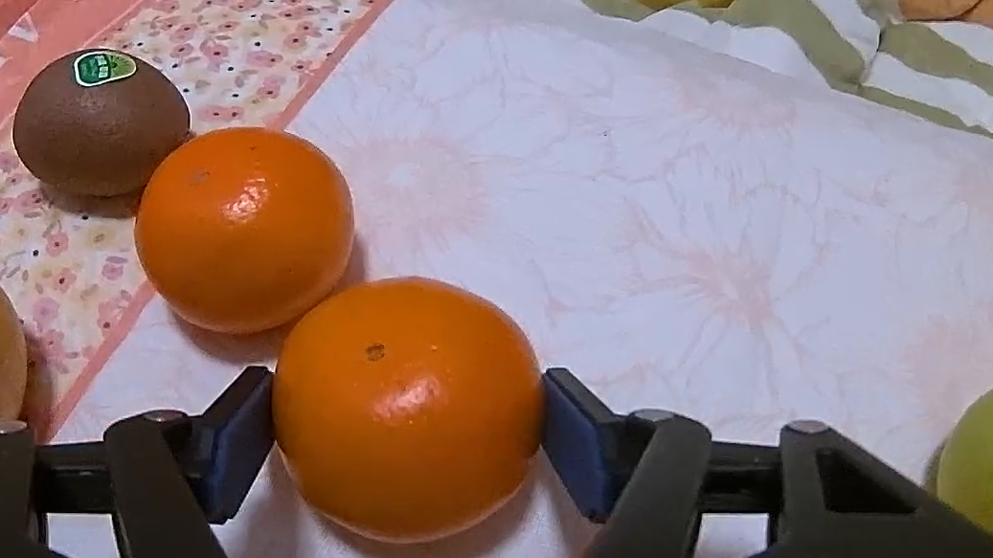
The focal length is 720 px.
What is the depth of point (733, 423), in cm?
16.7
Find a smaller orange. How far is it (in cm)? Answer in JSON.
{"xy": [246, 217], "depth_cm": 17.2}
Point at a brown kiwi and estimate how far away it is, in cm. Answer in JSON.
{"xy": [97, 118], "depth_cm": 21.0}
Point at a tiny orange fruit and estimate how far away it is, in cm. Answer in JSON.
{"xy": [405, 399], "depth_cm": 11.7}
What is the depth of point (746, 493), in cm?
8.7
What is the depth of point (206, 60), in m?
0.277
